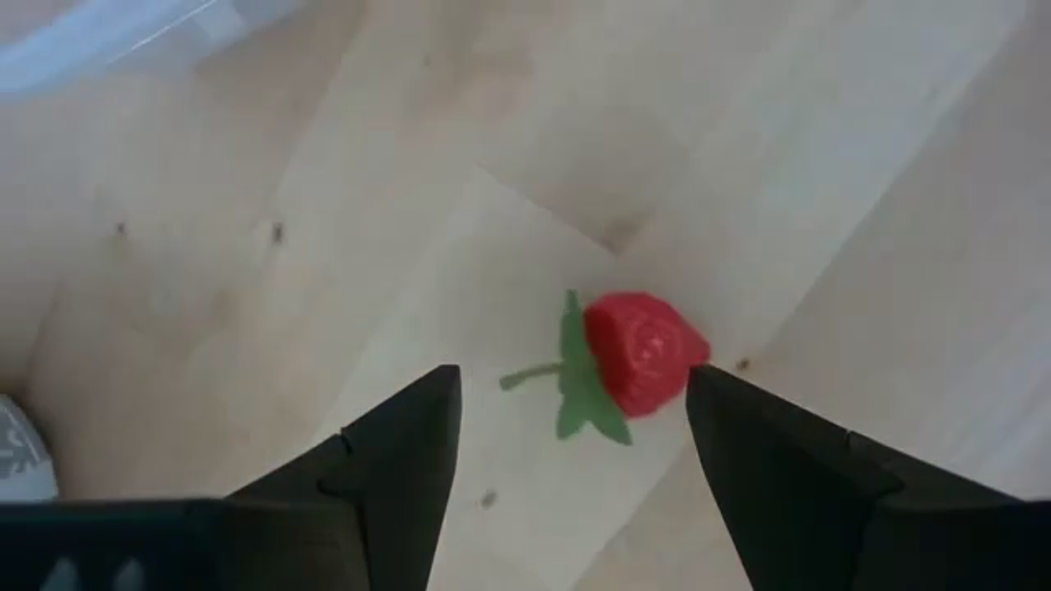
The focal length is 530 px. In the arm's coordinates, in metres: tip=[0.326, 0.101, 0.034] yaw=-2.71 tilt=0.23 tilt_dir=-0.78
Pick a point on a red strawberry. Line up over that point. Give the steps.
Red strawberry: at (646, 348)
Where the gripper would land: (578, 349)
Gap right in the picture ≈ 0.016 m
Gap up in the picture ≈ 0.005 m
Picture right, in the arm's axes = (cos(yaw), sin(yaw)) = (cos(-2.71), sin(-2.71)) = (-0.908, -0.418)
Picture up, in the arm's axes = (-sin(yaw), cos(yaw)) = (0.418, -0.908)
Move = gap right × picture right + gap up × picture up = 0.016 × (-0.908, -0.418) + 0.005 × (0.418, -0.908) = (-0.012, -0.011) m
New position = tip + move = (0.326, 0.101) + (-0.012, -0.011) = (0.314, 0.090) m
Distance to move = √((-0.012)² + (-0.011)²) = 0.016 m
Lined up to begin with (within 0.02 m)? 0.016 < 0.02, so yes
